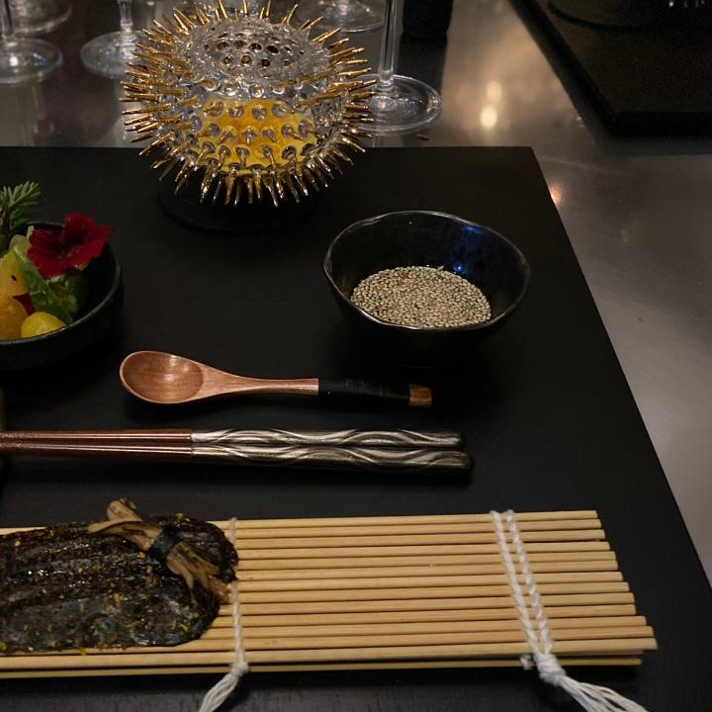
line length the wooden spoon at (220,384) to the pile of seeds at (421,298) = 10.2 centimetres
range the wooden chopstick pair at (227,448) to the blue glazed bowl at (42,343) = 9.1 centimetres
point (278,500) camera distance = 53.5 centimetres
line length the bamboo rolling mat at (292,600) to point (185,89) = 25.5 centimetres
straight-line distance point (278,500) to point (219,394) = 6.0 centimetres
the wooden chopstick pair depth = 53.9 centimetres
